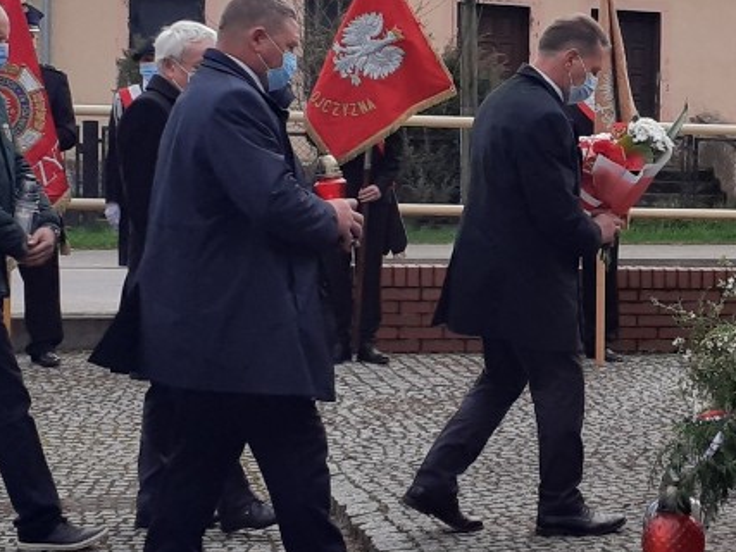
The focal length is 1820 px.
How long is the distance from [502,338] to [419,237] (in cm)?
888

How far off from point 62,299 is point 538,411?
6.87m

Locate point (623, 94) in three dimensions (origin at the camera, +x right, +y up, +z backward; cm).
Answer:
(161, 115, -1148)

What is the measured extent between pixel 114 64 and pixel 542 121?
75.9 ft

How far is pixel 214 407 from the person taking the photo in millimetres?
5473

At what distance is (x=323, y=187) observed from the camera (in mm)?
5799

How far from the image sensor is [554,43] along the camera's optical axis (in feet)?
21.6

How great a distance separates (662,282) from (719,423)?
262 inches

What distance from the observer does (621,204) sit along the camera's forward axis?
6.96m

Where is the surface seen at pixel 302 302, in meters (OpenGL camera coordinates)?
(-0.20, -0.08, -5.42)

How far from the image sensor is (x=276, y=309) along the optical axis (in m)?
5.32

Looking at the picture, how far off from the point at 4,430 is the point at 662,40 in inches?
1027

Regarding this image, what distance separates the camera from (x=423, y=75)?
11.0 meters

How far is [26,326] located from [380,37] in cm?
286

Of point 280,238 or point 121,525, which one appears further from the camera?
point 121,525

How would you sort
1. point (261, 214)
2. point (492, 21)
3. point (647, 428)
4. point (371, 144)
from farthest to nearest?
point (492, 21)
point (371, 144)
point (647, 428)
point (261, 214)

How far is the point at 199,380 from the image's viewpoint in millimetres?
5307

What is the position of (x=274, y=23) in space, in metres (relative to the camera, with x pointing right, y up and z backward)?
(-0.29, 0.77, -5.58)

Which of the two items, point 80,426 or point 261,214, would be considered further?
point 80,426

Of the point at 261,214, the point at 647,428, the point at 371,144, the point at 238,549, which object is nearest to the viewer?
the point at 261,214

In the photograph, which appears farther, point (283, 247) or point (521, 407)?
point (521, 407)

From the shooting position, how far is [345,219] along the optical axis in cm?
546

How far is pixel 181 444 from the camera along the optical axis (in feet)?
18.1
